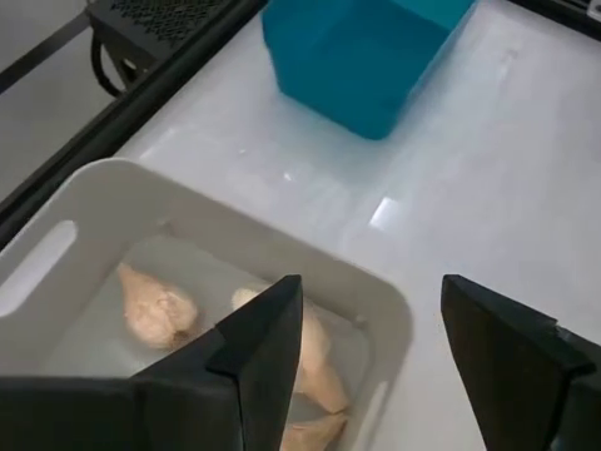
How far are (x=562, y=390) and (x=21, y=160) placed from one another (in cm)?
145.5

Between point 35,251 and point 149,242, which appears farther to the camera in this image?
point 149,242

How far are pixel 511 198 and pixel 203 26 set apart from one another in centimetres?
29.5

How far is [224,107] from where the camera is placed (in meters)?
0.342

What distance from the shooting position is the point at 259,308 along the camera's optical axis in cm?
8.5

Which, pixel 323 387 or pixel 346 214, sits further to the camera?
pixel 346 214

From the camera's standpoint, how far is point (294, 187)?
0.310 meters

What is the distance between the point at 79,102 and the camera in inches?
51.86

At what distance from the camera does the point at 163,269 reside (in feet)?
0.915

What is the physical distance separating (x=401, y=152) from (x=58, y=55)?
4.814ft

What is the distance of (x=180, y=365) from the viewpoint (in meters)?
0.063

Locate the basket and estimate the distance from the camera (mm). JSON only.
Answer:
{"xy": [45, 252], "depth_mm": 221}

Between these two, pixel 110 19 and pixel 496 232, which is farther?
pixel 110 19

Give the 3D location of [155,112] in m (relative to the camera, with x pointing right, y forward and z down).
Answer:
(-0.115, 0.338, -0.091)

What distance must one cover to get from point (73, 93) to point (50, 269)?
132.0 centimetres

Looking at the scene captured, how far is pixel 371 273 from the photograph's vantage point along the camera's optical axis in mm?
195

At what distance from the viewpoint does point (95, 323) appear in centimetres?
26.4

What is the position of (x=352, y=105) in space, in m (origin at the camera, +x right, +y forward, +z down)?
(0.040, 0.309, -0.091)
